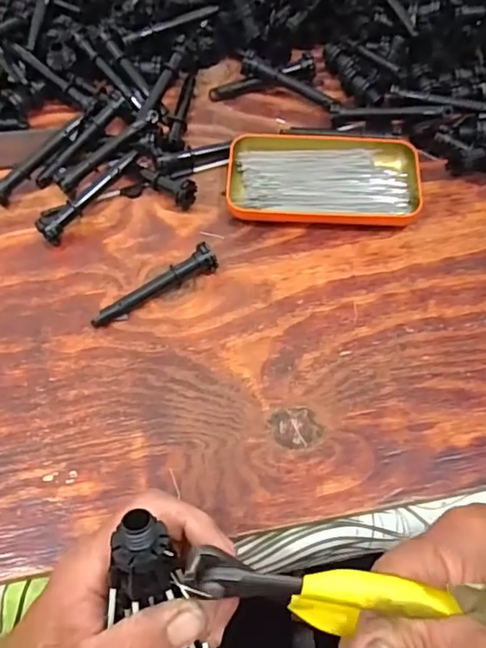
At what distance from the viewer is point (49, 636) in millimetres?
243

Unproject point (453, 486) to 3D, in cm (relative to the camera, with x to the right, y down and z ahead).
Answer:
(12.7, 9.8, 33.4)

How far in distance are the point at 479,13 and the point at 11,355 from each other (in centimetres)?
47.0

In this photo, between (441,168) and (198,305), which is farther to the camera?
(441,168)

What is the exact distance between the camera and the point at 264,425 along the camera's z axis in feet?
1.159

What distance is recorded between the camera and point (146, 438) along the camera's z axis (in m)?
0.350

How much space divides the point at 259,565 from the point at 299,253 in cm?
22.0

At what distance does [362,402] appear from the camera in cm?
35.8

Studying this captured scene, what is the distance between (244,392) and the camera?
14.35 inches

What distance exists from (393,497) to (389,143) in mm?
280

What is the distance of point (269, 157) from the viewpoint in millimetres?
455

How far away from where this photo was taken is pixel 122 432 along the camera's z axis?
353 millimetres

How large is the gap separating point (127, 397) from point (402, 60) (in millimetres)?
379

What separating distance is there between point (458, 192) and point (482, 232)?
0.042 metres

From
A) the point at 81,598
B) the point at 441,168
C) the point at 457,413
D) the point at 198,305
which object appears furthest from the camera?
the point at 441,168

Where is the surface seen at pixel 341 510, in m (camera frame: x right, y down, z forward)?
(0.059, 0.111, 0.329)

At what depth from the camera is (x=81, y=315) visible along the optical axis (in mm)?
395

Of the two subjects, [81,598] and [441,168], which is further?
[441,168]

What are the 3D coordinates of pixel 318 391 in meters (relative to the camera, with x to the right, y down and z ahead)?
(0.049, 0.044, 0.363)

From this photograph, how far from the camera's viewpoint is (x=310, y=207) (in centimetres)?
42.8

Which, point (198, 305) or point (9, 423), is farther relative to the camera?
point (198, 305)

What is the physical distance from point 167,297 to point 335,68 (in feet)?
0.884

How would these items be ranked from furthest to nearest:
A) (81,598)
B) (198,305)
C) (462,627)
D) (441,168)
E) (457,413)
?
(441,168) → (198,305) → (457,413) → (81,598) → (462,627)
